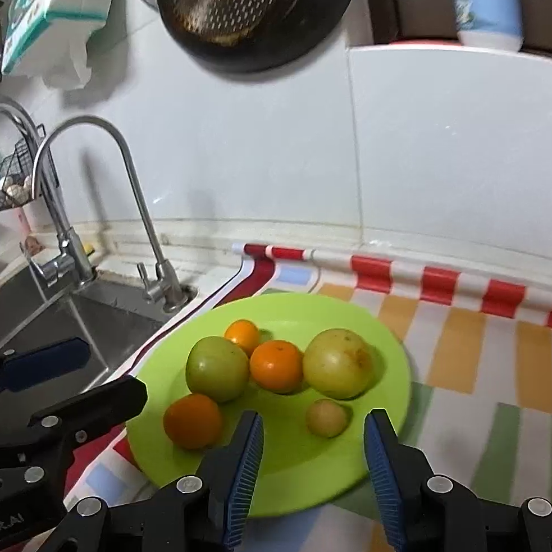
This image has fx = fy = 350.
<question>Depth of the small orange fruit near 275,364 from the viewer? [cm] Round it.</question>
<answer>24 cm</answer>
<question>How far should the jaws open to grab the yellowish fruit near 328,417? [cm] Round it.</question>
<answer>3 cm</answer>
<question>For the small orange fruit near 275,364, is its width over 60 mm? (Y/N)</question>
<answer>N</answer>
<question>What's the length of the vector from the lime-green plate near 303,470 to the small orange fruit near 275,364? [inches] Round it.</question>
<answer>3 in</answer>
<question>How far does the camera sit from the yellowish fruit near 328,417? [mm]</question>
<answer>214 mm</answer>
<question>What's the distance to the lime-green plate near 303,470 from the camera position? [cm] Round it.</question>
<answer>20 cm</answer>
